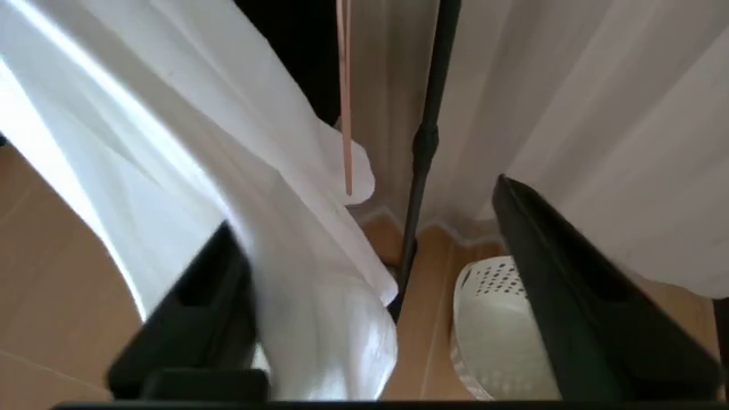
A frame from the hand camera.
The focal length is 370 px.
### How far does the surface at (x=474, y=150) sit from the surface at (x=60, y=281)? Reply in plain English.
I'd say 145.5 centimeters.

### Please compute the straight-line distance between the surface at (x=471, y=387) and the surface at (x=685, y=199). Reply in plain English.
Somewhere around 67.4 centimeters.

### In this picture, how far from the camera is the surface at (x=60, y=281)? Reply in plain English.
Depth: 130.2 centimeters.

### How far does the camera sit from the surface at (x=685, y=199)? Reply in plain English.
Looks like 82.6 centimeters.

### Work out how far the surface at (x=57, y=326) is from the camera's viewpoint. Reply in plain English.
122.6 centimeters or so.

